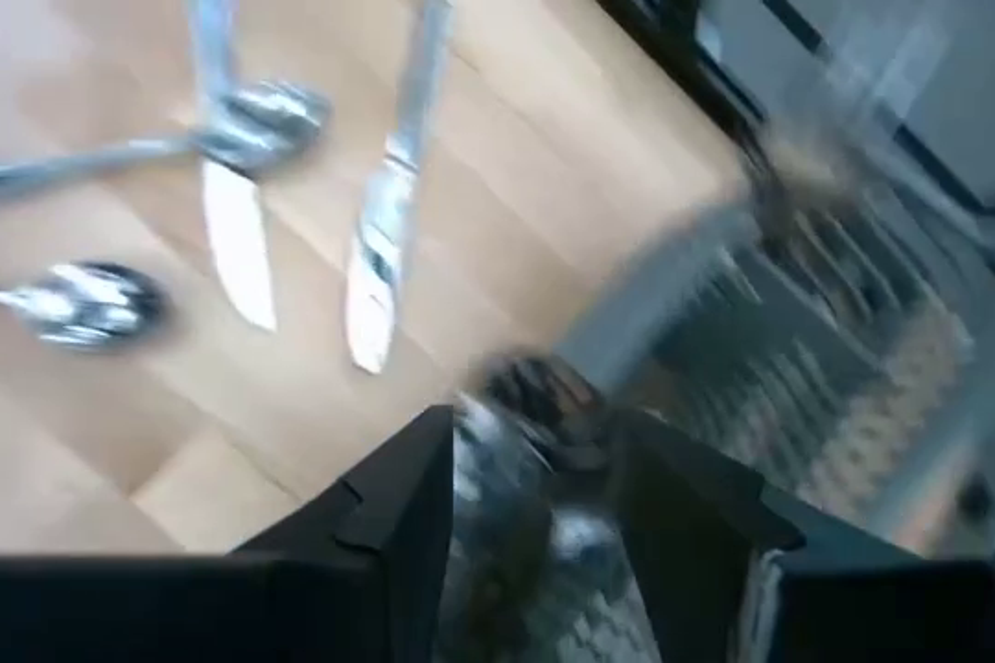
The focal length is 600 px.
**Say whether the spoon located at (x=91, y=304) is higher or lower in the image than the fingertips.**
higher

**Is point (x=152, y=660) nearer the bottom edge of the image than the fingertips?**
yes

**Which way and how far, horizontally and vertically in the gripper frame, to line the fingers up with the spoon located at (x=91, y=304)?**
6.9 inches left / 1.0 inches down

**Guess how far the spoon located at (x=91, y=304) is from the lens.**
~9.9 inches

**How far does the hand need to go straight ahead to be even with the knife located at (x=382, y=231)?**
~8.4 inches

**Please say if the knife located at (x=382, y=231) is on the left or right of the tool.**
left

